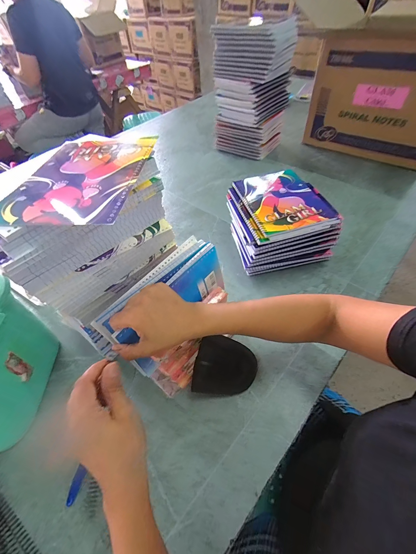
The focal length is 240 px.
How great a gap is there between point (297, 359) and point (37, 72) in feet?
6.932

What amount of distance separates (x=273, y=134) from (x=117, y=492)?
41.97 inches

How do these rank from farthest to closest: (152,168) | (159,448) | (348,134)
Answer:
(348,134)
(159,448)
(152,168)

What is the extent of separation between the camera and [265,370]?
432mm

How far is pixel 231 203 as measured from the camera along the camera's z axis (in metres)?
0.560

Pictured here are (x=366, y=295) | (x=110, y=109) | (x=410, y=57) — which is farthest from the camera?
(x=110, y=109)

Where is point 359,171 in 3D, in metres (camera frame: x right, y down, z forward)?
(0.509, -0.355, 0.817)

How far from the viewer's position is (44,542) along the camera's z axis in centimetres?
32.1

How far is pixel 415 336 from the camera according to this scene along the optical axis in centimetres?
25.0

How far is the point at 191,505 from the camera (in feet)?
1.089

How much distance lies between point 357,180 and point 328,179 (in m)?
0.098

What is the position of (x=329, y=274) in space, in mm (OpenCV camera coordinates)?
(278, -6, 557)

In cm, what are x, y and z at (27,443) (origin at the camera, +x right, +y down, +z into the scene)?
(-28.9, 26.7, 39.0)

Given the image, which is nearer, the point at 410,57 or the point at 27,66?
the point at 410,57

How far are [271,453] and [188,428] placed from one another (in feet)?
0.426

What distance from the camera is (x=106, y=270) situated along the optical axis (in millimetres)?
341

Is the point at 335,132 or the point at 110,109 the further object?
the point at 110,109

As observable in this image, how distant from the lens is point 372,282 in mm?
533

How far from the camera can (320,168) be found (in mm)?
816

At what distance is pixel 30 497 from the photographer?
0.351m

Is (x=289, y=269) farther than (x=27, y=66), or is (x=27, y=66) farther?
(x=27, y=66)

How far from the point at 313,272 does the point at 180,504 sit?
1.602ft

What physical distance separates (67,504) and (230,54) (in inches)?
43.01
